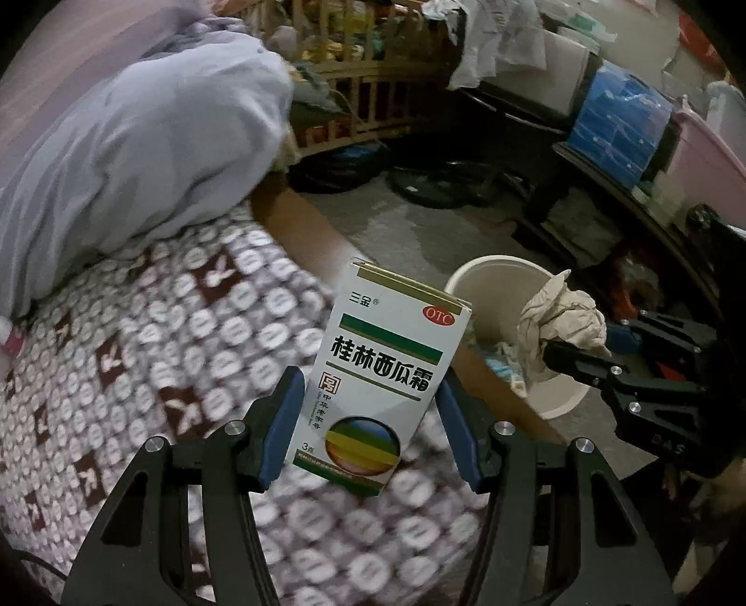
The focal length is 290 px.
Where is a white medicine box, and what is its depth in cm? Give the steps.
Position in the image: (380, 382)
Edge pixels: (315, 359), (430, 405)
Apparent span = sqrt((430 - 315)^2 + (405 - 359)^2) = 124 px
True span ≈ 4.8 cm
Depth = focal length * true span / apparent span = 290 * 4.8 / 124 = 11.2 cm
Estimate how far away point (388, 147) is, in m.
1.07
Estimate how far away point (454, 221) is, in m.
1.04
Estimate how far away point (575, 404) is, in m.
0.29
